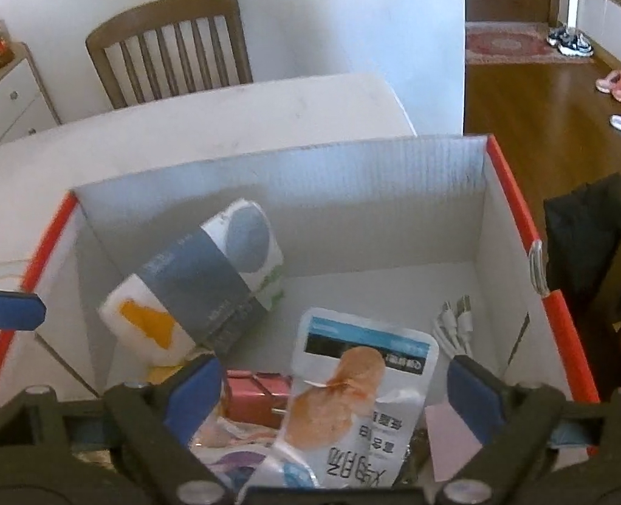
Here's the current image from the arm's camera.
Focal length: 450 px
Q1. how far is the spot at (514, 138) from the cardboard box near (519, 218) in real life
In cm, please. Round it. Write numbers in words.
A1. one hundred sixty-nine centimetres

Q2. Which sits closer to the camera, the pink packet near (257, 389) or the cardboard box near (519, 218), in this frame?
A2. the cardboard box

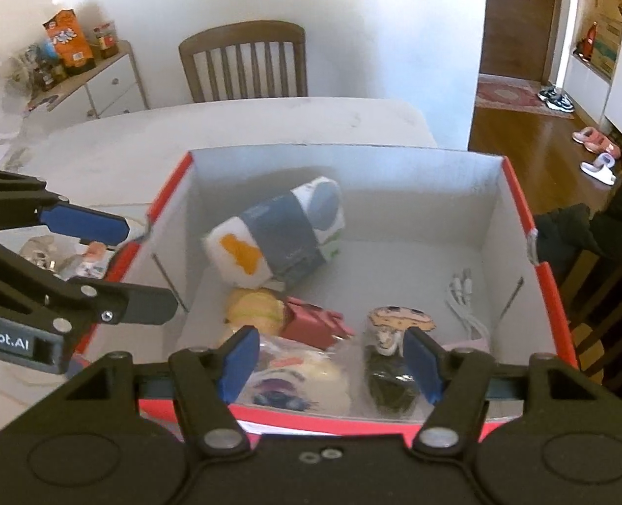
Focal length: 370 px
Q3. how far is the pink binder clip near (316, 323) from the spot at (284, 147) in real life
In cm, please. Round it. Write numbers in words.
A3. fifteen centimetres

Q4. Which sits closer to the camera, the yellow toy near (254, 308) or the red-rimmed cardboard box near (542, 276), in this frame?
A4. the red-rimmed cardboard box

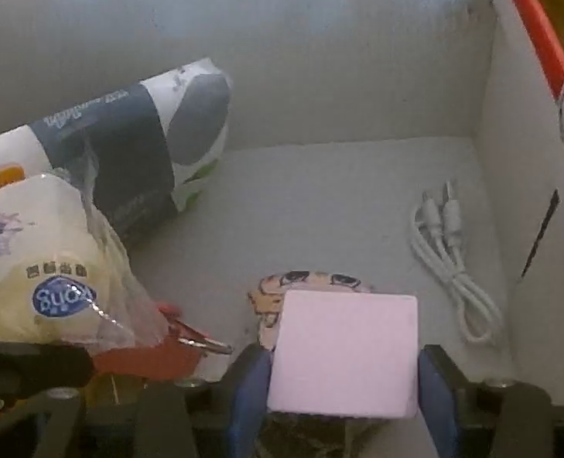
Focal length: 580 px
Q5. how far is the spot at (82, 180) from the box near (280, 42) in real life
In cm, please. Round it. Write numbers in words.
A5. eleven centimetres

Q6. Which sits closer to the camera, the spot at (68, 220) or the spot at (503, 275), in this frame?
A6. the spot at (68, 220)

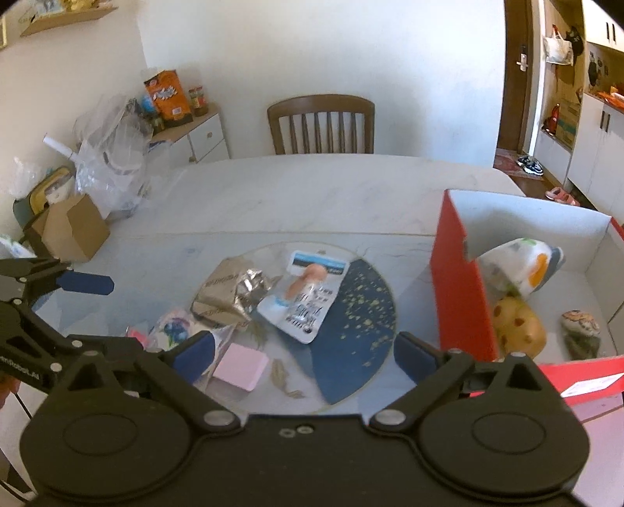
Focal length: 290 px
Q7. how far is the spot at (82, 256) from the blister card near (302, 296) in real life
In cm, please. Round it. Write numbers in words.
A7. forty-six centimetres

